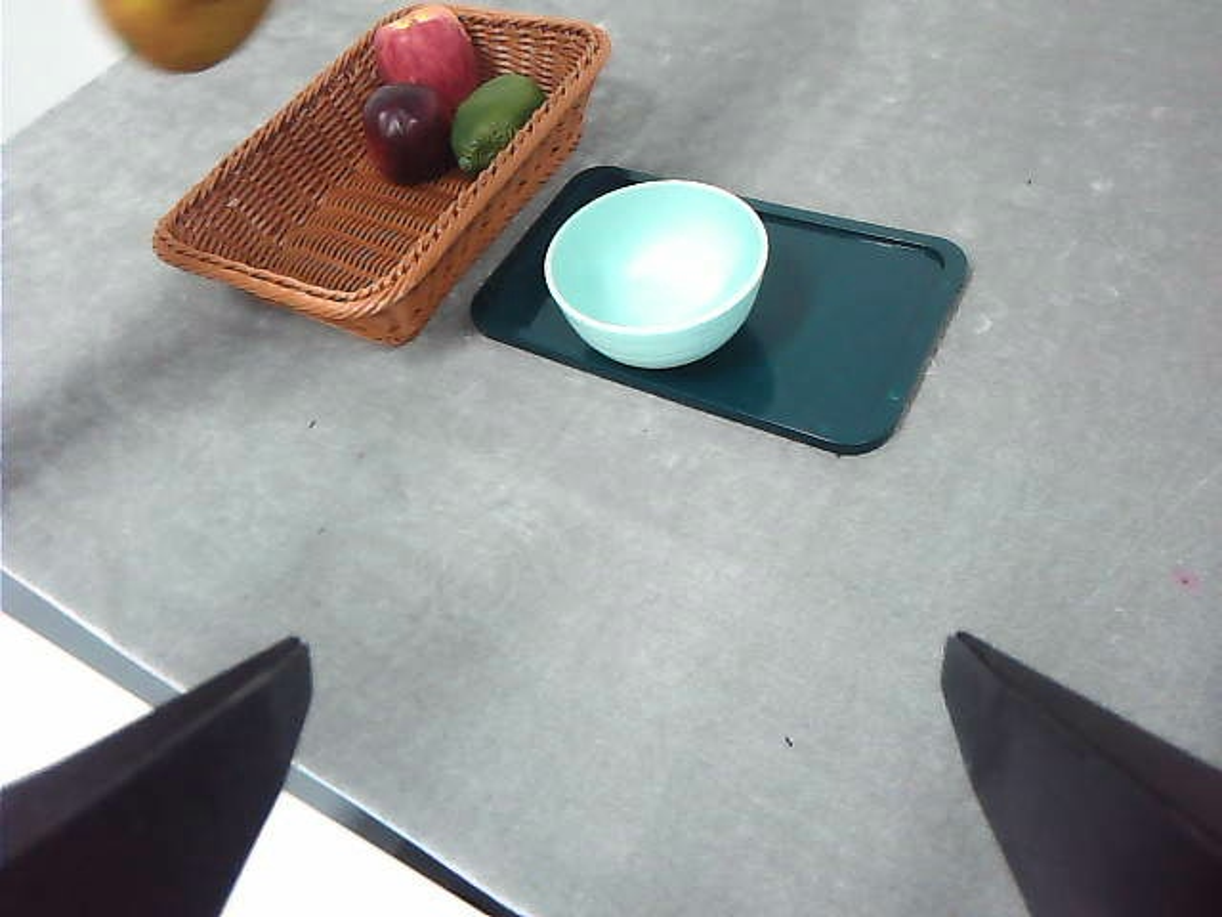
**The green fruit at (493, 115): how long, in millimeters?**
73 millimetres

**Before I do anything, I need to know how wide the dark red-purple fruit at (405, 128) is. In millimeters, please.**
55 millimetres

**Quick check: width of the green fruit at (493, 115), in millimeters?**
41 millimetres

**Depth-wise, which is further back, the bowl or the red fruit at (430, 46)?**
the red fruit

